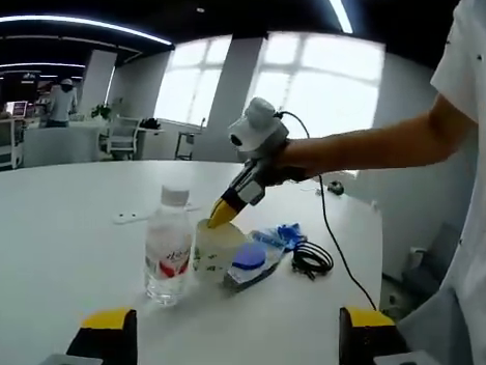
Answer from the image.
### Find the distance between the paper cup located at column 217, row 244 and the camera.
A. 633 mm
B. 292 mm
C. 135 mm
B

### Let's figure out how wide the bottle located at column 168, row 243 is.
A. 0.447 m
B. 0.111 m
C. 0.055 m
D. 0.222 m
C

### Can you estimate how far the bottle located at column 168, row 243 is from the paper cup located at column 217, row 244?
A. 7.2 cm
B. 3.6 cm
A

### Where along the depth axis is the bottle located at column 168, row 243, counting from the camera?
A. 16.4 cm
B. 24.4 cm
B

